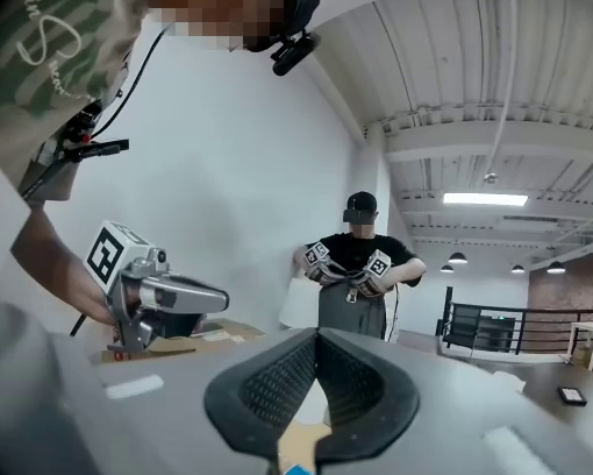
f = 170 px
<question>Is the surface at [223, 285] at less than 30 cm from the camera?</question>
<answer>no</answer>
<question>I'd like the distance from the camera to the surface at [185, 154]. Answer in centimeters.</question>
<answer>60 cm</answer>
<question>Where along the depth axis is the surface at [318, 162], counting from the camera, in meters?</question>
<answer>1.23 m</answer>
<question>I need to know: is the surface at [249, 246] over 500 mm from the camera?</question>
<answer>yes</answer>
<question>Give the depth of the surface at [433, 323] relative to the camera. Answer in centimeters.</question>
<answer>380 cm</answer>
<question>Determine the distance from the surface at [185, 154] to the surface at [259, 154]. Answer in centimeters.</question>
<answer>37 cm</answer>
